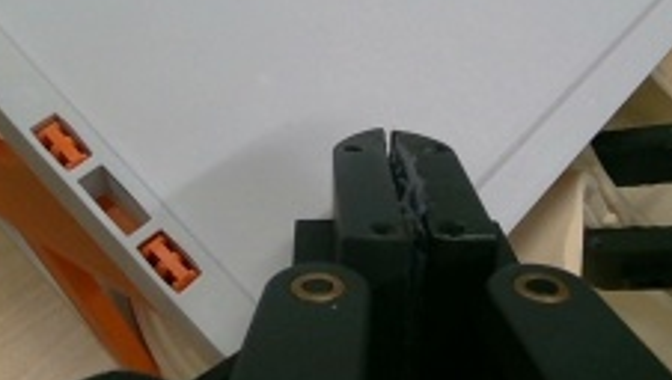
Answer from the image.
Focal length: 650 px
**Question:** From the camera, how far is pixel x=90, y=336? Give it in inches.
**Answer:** 9.9 in

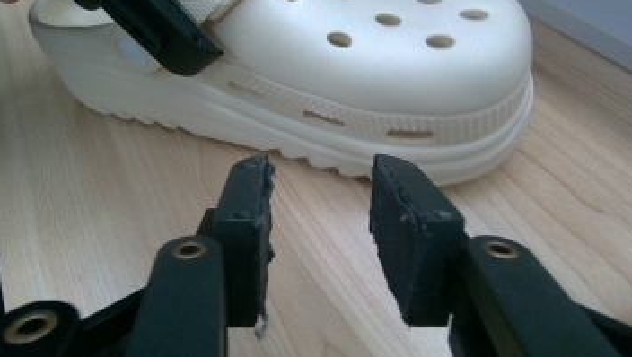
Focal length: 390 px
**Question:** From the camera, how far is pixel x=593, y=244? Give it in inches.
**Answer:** 6.6 in

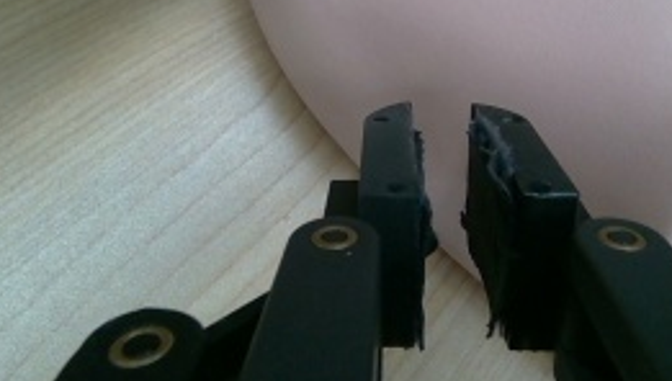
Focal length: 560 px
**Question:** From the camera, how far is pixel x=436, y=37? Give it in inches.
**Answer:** 4.5 in

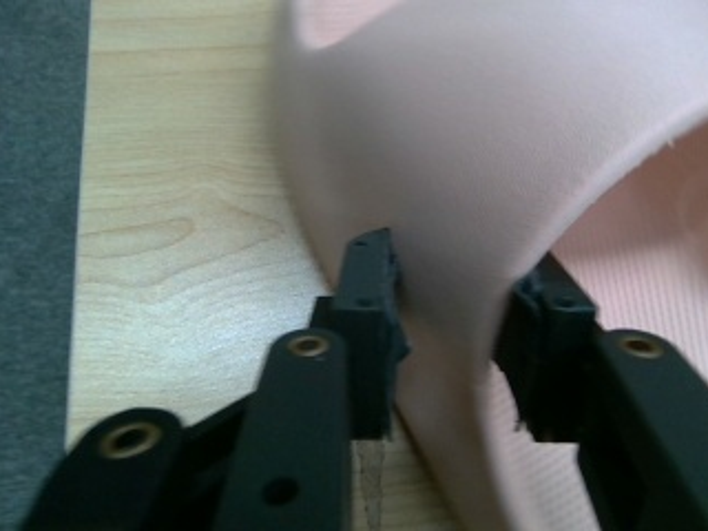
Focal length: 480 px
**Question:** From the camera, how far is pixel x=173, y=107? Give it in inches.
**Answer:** 6.0 in

